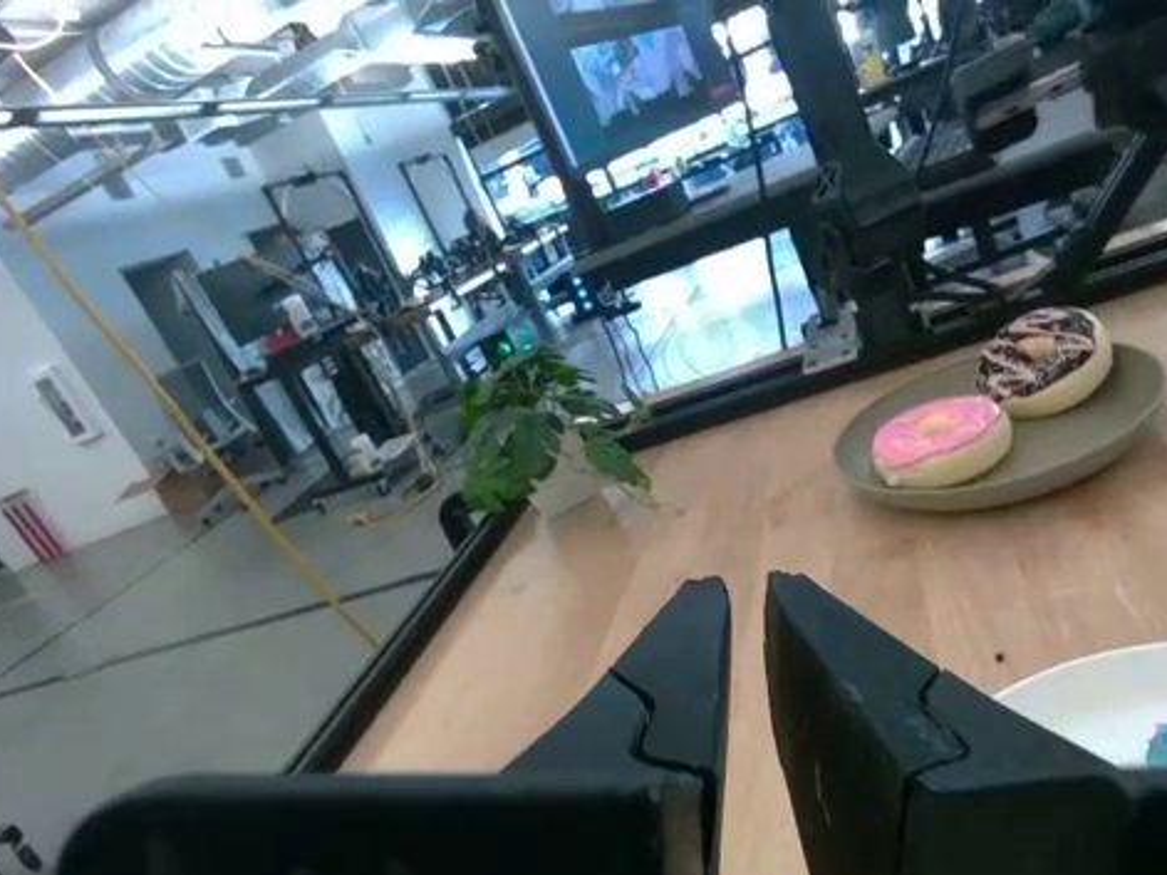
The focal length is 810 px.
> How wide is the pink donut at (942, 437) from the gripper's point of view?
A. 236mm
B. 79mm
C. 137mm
B
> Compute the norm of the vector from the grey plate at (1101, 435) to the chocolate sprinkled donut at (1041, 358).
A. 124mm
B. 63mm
B
